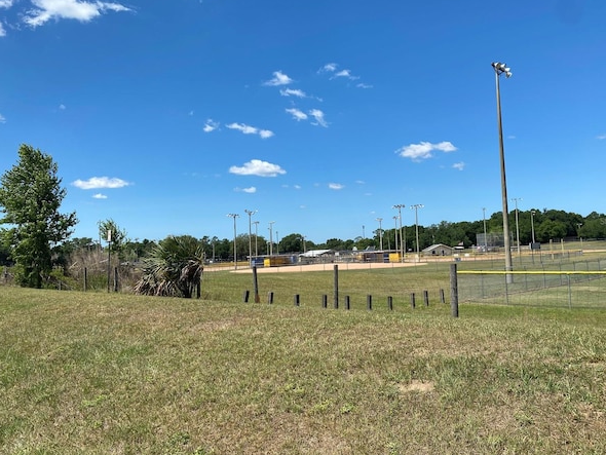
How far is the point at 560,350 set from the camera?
16.5 ft

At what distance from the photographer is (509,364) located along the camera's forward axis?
187 inches

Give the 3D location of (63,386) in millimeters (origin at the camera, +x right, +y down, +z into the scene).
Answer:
(-2749, 1827, 5707)

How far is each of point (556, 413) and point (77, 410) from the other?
4.43 meters

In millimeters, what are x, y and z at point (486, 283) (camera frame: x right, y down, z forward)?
(8454, 2611, 22586)

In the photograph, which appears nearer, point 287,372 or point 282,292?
point 287,372

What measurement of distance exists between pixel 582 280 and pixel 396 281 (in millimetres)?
10031

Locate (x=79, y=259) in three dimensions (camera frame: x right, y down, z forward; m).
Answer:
(-10.52, 1.51, 23.35)

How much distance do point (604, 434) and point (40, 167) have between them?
21217mm

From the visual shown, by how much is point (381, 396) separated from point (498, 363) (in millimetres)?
1291

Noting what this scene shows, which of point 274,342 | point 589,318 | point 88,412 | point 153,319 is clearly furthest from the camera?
point 589,318

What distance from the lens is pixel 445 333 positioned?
6.13m

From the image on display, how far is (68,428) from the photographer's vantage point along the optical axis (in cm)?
468

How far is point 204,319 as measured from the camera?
798cm

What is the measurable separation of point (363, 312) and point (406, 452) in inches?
192

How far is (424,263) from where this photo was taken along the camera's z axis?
204 feet

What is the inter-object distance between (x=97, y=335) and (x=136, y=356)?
68.6 inches

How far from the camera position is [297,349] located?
232 inches

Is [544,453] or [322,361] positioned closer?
[544,453]

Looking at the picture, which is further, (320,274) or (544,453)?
(320,274)

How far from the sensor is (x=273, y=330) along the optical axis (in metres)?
6.94

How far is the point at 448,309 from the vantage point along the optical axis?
1414 centimetres

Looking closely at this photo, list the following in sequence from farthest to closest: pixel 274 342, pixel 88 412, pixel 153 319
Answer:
pixel 153 319 > pixel 274 342 > pixel 88 412
